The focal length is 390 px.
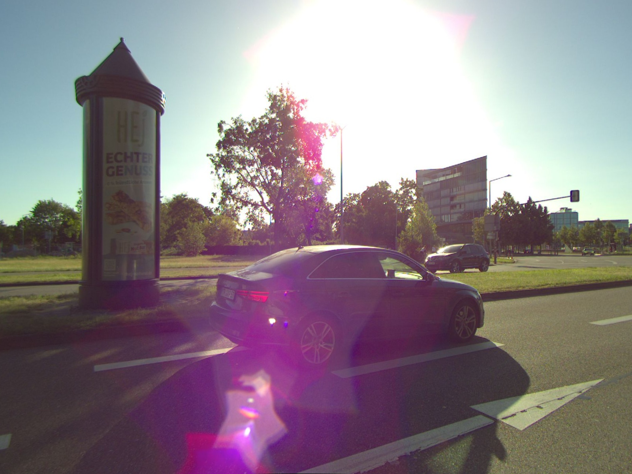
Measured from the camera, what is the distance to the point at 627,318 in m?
7.74

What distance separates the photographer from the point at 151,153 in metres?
8.04

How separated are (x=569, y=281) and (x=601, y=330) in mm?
7441

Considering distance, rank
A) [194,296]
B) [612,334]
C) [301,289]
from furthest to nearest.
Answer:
[612,334]
[301,289]
[194,296]

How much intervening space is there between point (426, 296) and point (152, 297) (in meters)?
3.60

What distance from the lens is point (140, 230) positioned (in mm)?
7703

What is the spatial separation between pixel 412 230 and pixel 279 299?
39.4 m

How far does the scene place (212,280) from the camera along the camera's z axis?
4.00 meters

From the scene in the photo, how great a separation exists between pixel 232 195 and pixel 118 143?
1765 cm

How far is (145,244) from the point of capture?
7.82m

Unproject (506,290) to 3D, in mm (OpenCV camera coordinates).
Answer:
(5376, 1446, 11182)

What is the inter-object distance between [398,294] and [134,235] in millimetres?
5322

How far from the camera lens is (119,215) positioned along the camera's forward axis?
7.40 metres

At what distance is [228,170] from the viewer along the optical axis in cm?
2585

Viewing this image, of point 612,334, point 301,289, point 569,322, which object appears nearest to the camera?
point 301,289

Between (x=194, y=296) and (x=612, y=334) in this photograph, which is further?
(x=612, y=334)

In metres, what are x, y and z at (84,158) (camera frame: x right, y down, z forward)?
(-4.53, -1.46, 7.47)

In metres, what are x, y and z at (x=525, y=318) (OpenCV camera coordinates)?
(3.97, 1.50, 7.51)

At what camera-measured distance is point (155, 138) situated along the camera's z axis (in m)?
8.22

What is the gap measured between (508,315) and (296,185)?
65.9 feet

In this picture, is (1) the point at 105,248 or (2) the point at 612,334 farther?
(1) the point at 105,248

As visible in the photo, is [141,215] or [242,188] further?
[242,188]

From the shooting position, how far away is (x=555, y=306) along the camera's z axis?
9012 mm
